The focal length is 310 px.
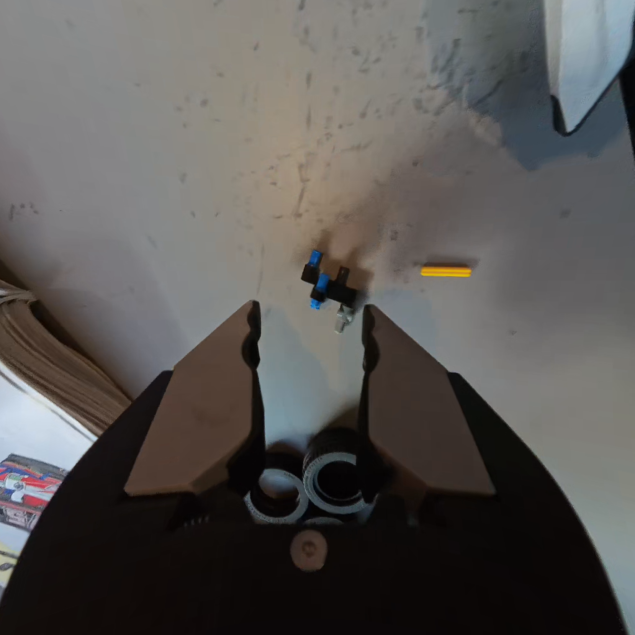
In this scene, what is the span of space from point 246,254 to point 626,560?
0.303 m

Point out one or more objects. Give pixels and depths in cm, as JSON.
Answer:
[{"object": "grey pin", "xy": [341, 321], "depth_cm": 16.3}, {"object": "short yellow axle", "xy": [445, 271], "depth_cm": 15.5}, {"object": "grey table", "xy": [144, 126], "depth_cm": 15.3}, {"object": "open instruction book", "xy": [4, 425], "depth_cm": 15.2}]

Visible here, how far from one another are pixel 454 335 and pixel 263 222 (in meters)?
0.116

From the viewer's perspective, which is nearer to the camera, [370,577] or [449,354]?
[370,577]

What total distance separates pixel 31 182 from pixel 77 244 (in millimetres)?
36

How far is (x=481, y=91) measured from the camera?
0.464 ft

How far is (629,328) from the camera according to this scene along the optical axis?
160 millimetres

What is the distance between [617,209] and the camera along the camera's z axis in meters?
0.148

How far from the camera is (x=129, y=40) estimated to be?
14.5 cm

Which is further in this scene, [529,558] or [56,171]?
[56,171]

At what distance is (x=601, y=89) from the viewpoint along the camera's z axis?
102mm

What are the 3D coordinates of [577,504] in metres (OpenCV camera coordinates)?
(0.159, 0.115, 0.185)

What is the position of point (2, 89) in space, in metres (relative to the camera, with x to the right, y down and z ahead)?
(-0.152, -0.109, 0.152)

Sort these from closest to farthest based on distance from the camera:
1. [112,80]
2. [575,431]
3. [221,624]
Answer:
[221,624]
[112,80]
[575,431]

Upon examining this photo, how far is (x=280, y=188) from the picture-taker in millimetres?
156

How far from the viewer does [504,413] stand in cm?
17.5

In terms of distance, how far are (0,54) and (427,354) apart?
233 millimetres

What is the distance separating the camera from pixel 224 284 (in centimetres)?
16.8
